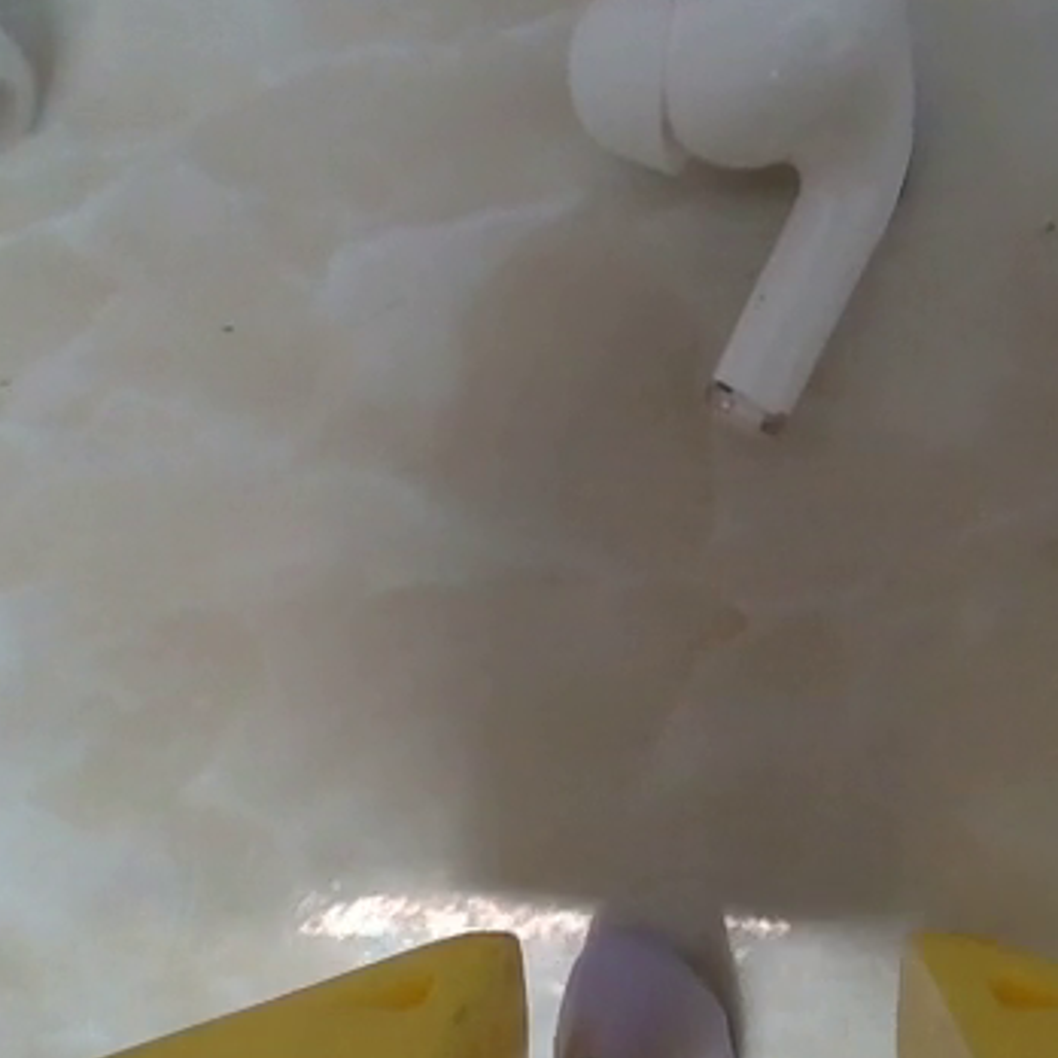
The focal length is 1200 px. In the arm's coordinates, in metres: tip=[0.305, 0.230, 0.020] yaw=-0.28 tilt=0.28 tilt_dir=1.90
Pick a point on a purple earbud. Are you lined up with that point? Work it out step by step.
Purple earbud: pixel (649, 1056)
Spot straight below the gripper: (730, 928)
Gap right in the image ≈ -0.005 m
Gap up in the image ≈ -0.007 m
Image right, in the arm's axes = (cos(yaw), sin(yaw)) = (cos(-0.28), sin(-0.28)) = (0.961, -0.276)
Image up, in the arm's axes = (-sin(yaw), cos(yaw)) = (0.276, 0.961)
Move = gap right × image right + gap up × image up = -0.005 × (0.961, -0.276) + (-0.007) × (0.276, 0.961) = (-0.007, -0.005) m
Goal = tip + move = (0.305, 0.230) + (-0.007, -0.005) = (0.298, 0.225) m
Length of the move = √((-0.007)² + (-0.005)²) = 0.009 m
Lined up (within 0.02 m)? 0.009 < 0.02, so yes
